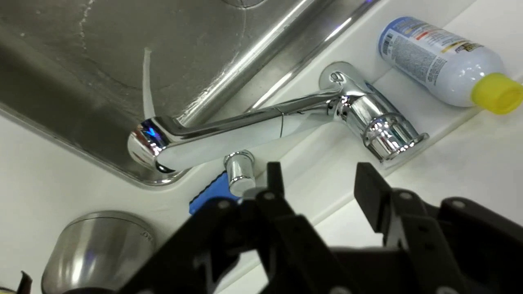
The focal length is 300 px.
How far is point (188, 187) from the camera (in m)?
0.523
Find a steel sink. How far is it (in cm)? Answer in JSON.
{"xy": [188, 45], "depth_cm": 52.3}
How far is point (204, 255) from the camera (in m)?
0.093
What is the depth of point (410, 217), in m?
0.103
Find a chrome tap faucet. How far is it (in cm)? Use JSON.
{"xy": [265, 126], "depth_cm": 32.3}
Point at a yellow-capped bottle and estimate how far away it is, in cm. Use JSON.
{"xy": [441, 63], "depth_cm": 31.4}
